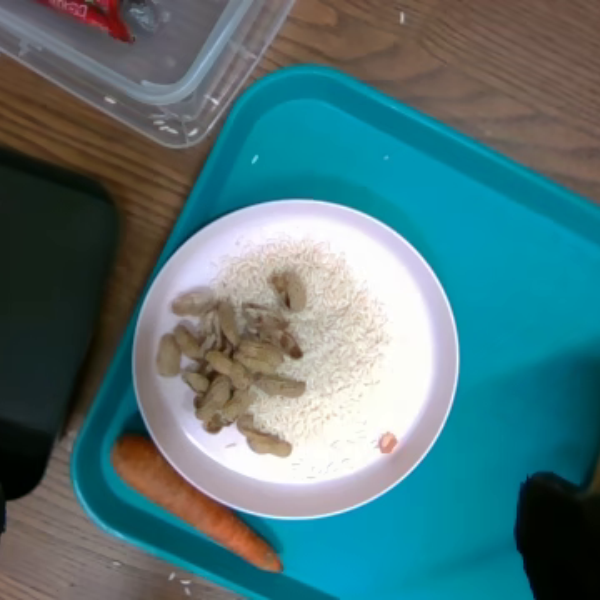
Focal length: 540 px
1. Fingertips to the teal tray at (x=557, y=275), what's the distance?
Approximately 295 mm
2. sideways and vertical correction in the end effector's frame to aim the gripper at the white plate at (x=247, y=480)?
8 mm to the left / 172 mm down
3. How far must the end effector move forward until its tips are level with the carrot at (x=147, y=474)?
Approximately 166 mm
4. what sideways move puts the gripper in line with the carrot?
65 mm to the left
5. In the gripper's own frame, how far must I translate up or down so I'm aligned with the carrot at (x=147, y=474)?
155 mm down
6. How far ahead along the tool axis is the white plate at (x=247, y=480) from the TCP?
Approximately 179 mm
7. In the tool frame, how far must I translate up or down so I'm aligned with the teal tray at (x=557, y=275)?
56 mm down
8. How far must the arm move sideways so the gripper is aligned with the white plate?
8 mm to the left
